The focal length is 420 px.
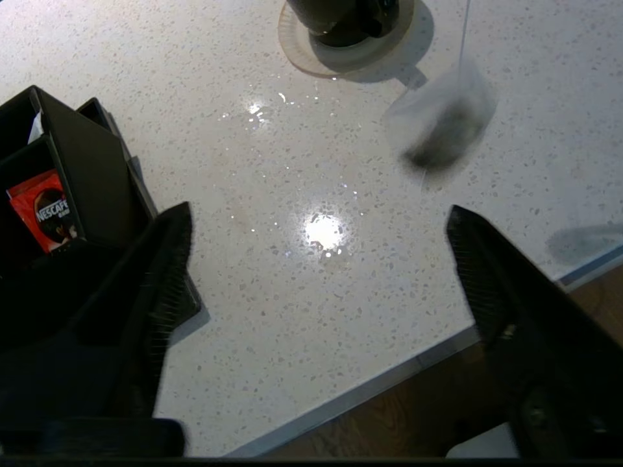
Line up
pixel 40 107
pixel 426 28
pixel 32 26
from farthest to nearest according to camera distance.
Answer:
1. pixel 32 26
2. pixel 426 28
3. pixel 40 107

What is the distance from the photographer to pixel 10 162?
0.961 ft

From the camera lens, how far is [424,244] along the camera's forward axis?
0.976ft

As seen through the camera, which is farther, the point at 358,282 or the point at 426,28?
the point at 426,28

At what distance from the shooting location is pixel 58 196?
306 millimetres

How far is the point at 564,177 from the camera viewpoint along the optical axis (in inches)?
11.33

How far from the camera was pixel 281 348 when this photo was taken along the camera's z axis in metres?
0.303

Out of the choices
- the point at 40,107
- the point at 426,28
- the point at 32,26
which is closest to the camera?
the point at 40,107

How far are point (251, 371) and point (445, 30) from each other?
1.001 feet

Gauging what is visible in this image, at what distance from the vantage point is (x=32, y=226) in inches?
12.51

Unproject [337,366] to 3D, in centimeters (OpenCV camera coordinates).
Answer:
(1.8, 9.1, 29.0)

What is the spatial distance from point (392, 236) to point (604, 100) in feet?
0.550

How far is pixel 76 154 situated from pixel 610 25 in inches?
15.45

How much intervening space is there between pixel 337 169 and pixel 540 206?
141 mm

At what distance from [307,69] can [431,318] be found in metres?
0.226

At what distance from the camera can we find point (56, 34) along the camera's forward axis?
0.459m

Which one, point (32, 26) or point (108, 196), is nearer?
point (108, 196)

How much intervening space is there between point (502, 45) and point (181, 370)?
0.347 m

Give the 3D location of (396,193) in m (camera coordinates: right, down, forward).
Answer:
(0.062, -0.029, 0.312)

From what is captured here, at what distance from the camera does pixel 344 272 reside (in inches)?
12.05

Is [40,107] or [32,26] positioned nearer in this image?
[40,107]

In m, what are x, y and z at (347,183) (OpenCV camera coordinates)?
(0.028, -0.038, 0.324)

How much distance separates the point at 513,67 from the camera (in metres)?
0.320
